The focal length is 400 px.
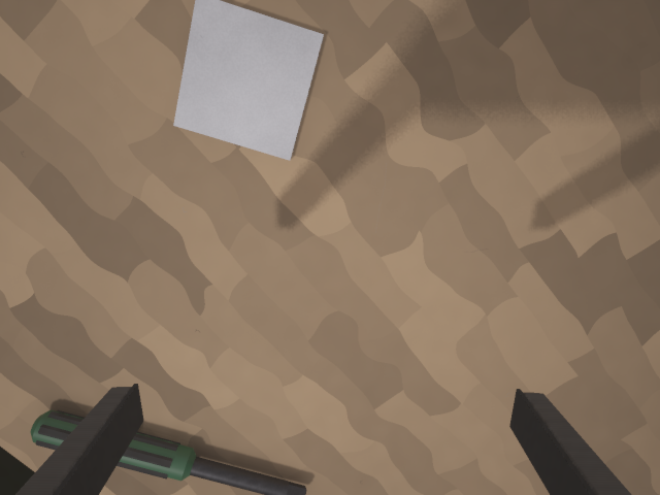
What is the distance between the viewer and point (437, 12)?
0.149 metres

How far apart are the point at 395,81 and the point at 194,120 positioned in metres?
0.079

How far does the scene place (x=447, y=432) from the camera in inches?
8.19

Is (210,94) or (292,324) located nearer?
(210,94)

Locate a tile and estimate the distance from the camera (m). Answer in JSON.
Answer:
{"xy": [245, 77], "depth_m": 0.151}

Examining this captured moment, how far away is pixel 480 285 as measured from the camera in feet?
0.600

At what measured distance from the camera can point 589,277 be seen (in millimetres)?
182

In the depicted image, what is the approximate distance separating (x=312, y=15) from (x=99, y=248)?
0.431 feet

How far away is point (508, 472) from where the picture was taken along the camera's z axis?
217 millimetres

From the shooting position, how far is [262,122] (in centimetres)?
15.6

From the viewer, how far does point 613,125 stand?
0.532ft

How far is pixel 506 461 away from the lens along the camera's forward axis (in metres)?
0.214

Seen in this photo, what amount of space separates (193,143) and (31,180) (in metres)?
0.072

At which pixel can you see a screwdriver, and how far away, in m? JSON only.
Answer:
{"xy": [164, 458], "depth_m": 0.195}

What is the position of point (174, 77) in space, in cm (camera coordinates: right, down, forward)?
(-6.0, -6.6, 15.5)

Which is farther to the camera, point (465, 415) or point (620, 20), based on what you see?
point (465, 415)

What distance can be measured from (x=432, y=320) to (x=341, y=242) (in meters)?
0.057

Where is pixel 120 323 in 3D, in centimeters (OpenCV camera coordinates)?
(-9.9, 3.6, 18.7)
